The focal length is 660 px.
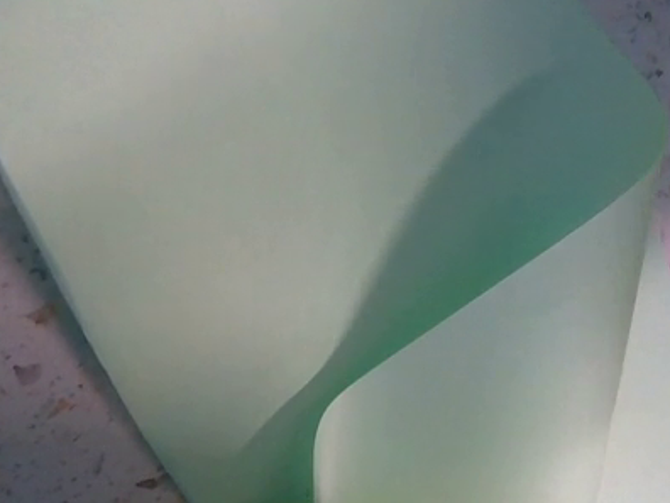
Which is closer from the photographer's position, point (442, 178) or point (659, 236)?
point (442, 178)

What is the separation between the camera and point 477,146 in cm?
10.7

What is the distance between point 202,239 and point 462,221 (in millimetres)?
42

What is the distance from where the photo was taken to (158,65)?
0.281 ft

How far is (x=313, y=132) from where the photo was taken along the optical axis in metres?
0.10

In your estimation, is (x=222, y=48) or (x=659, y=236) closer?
(x=222, y=48)

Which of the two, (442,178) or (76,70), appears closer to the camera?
(76,70)

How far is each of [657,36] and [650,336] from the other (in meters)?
0.06

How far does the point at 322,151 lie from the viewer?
0.10m

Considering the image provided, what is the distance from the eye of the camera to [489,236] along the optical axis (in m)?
0.11

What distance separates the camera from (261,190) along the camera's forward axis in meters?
0.09

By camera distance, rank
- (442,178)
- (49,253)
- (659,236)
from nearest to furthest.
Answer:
1. (49,253)
2. (442,178)
3. (659,236)

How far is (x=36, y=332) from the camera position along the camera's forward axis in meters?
0.08

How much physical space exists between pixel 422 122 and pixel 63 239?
0.180ft

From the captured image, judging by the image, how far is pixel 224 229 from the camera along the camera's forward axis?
0.09 meters

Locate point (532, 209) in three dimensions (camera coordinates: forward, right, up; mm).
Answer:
(111, 32, 7)

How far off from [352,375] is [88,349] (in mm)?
37

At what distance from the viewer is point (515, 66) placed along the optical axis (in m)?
0.11

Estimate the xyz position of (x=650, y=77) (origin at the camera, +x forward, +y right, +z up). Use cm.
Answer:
(12.6, 5.8, 3.2)

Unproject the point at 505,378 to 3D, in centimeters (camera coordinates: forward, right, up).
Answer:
(10.3, 2.6, -2.0)

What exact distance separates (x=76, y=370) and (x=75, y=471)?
0.51 inches

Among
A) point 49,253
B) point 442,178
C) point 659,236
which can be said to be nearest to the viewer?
point 49,253
